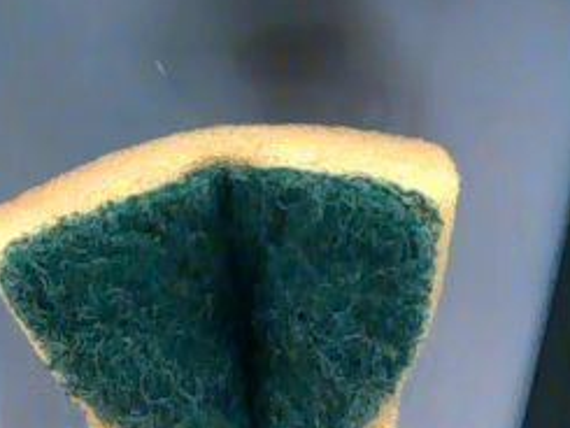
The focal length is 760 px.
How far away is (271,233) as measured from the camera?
0.287 ft

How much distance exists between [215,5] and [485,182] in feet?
0.28

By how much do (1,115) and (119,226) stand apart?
134 millimetres

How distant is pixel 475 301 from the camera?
212 millimetres

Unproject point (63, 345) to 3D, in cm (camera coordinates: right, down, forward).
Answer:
(-2.5, 1.5, 8.4)

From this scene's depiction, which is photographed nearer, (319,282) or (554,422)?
(319,282)

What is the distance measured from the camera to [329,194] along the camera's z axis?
0.284 feet

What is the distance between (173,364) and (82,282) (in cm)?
1.4

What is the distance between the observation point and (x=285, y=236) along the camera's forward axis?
8.7 centimetres

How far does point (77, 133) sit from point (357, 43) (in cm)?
7.8

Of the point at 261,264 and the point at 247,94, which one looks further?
the point at 247,94

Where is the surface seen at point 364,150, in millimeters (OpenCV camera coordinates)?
(9, -7, 89)

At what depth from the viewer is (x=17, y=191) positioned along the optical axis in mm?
205

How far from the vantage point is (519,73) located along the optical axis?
0.655 ft

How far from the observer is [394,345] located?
0.09 meters

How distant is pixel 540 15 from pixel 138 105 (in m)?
0.11

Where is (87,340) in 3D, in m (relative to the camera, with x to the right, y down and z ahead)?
(-0.022, 0.014, 0.084)

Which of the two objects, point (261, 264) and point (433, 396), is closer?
point (261, 264)

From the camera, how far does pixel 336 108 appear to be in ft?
0.66

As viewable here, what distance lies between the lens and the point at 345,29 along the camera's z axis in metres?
0.20
